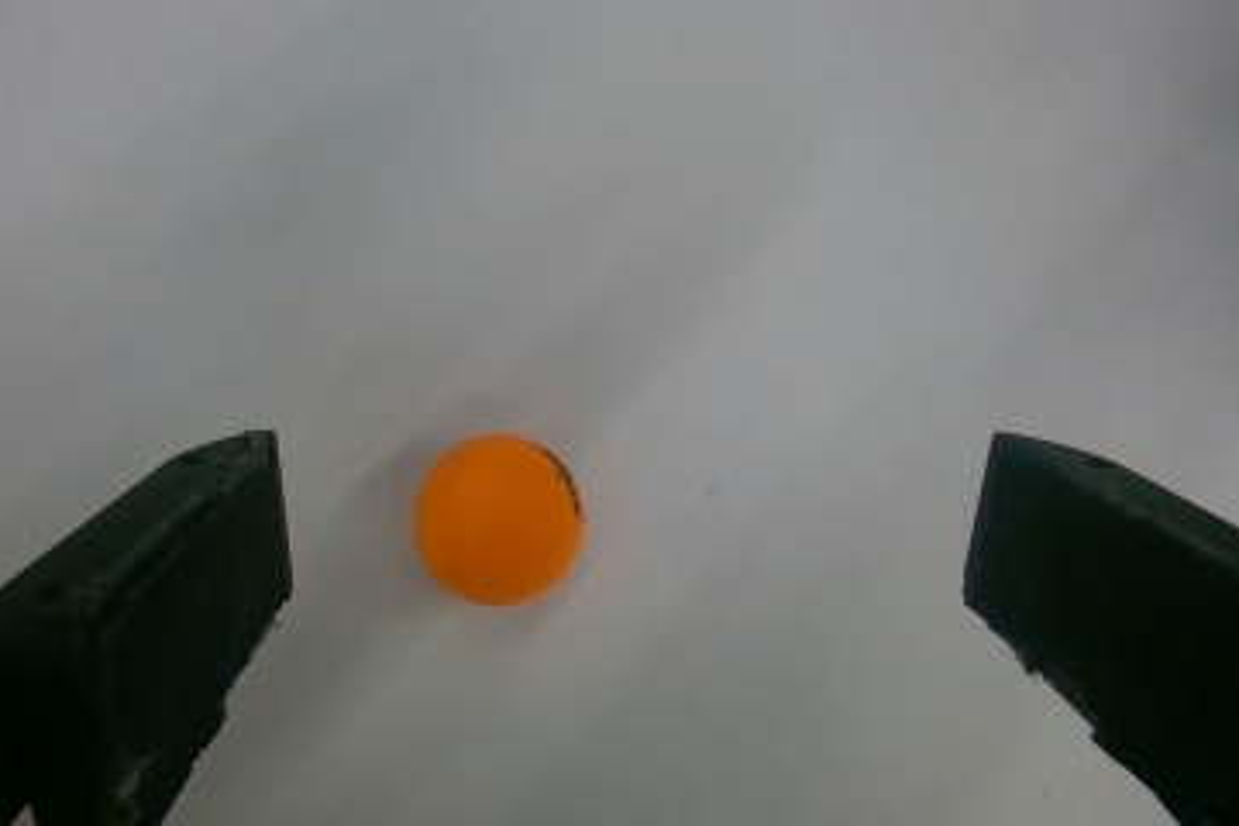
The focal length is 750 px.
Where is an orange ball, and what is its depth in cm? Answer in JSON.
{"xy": [497, 517], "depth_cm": 16.6}
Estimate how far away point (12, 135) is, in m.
0.20
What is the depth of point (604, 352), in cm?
21.3
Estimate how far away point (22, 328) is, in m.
0.20
